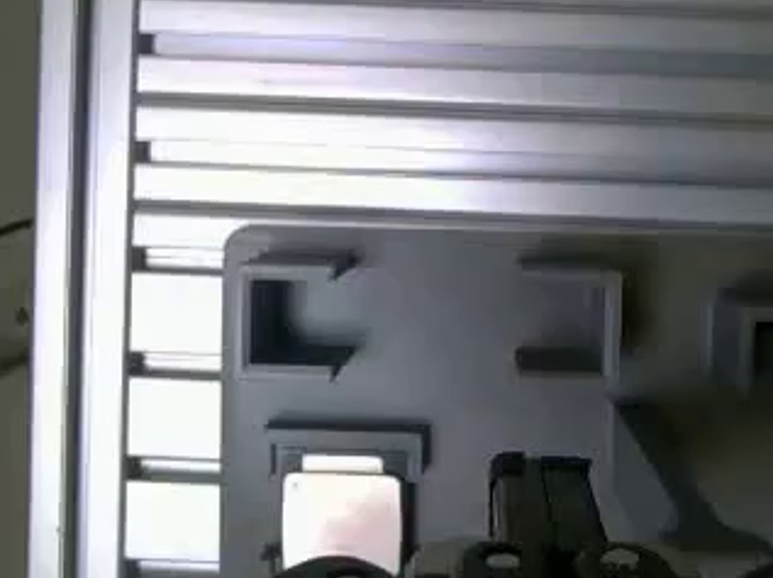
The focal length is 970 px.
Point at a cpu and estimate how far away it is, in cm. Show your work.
Location: (342, 523)
Endpoints: (281, 506), (405, 516)
Size in pixels = √((405 - 281)² + (516 - 506)²) = 124 px
Real size ≈ 4.4 cm
Depth = focal length × real size / size in pixels = 970 × 4.4 / 124 = 34.4 cm
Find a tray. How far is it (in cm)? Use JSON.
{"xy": [464, 396], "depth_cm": 35.3}
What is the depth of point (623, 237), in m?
0.353
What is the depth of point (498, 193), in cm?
35.7
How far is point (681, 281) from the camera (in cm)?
35.2
